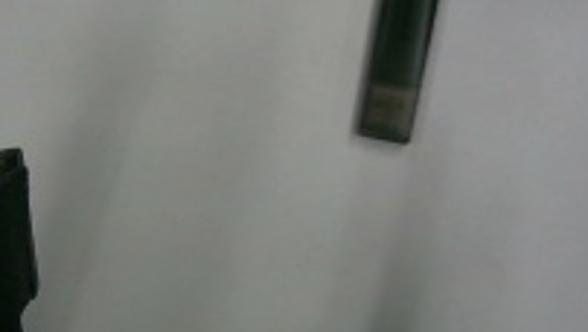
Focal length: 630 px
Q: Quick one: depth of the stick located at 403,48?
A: 19.0 centimetres from the camera.
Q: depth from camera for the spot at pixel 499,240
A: Around 18.2 centimetres.
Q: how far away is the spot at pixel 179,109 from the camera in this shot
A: The camera is 19.9 centimetres from the spot at pixel 179,109.
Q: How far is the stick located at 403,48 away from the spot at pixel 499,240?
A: Around 6.3 centimetres, point to point.
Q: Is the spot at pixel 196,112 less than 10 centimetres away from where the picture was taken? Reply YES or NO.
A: NO.
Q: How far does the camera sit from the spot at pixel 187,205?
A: Approximately 19.1 centimetres.
